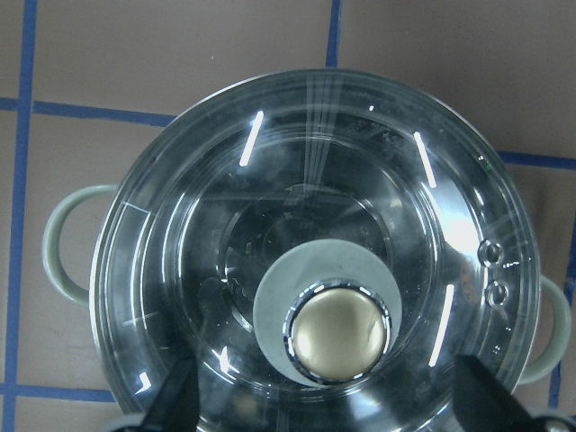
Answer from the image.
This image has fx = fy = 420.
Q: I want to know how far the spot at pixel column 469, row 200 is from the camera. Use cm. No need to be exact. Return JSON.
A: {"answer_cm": 24}
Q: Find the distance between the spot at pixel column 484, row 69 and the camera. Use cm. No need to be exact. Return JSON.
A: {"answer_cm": 36}
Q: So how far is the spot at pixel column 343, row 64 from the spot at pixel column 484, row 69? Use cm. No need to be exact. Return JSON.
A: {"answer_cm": 12}
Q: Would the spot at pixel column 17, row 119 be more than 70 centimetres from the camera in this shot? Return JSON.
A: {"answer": false}
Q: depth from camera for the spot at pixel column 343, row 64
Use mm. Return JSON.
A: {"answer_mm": 347}
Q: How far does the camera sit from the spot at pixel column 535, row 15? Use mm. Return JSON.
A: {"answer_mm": 355}
